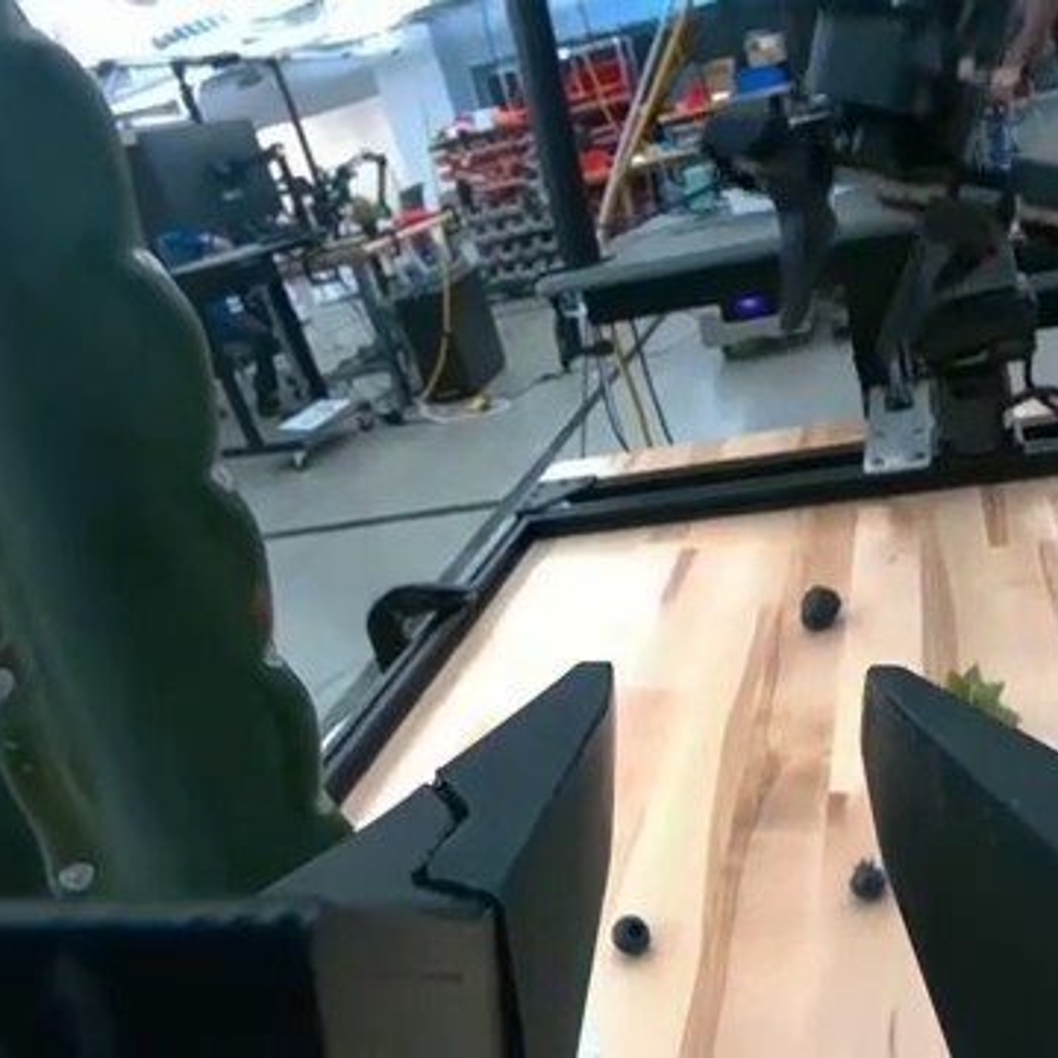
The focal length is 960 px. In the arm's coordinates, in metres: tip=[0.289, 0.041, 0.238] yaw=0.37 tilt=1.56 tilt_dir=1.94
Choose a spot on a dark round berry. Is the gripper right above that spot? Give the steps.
Dark round berry: pixel (630, 927)
Going straight down, the gripper lands: below the image
Gap right in the image: about -0.095 m
Gap up in the image: about 0.310 m
Image right, in the arm's axes = (cos(yaw), sin(yaw)) = (cos(0.37), sin(0.37)) = (0.932, 0.362)
Image up, in the arm's axes = (-sin(yaw), cos(yaw)) = (-0.362, 0.932)
Move = gap right * image right + gap up * image up = -0.095 * (0.932, 0.362) + 0.310 * (-0.362, 0.932) = (-0.201, 0.255) m
Goal = tip + move = (0.289, 0.041) + (-0.201, 0.255) = (0.088, 0.296) m
Distance to move = sqrt((-0.201)^2 + 0.255^2) = 0.325 m
Lined up (within 0.02 m)? 0.325 >= 0.02, so no
